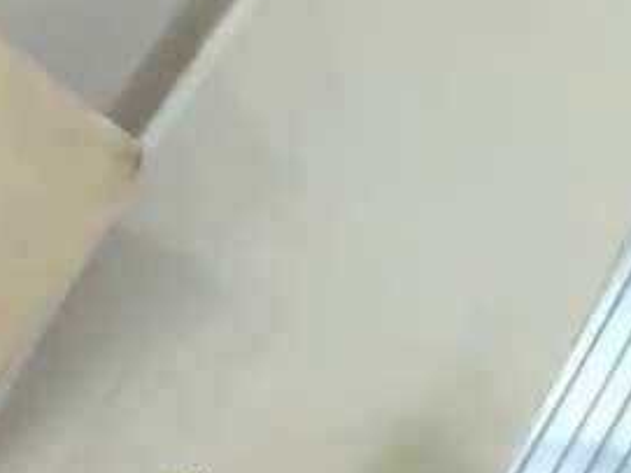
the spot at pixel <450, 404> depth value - 0.261 meters.
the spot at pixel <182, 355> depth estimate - 0.246 meters.
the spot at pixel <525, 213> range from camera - 0.262 meters.
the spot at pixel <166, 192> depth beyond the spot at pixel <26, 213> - 0.044 meters.
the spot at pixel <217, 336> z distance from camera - 0.248 meters.
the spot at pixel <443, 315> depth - 0.260 meters.
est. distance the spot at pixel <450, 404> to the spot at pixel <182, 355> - 0.086 meters.
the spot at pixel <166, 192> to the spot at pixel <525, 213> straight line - 0.112 meters.
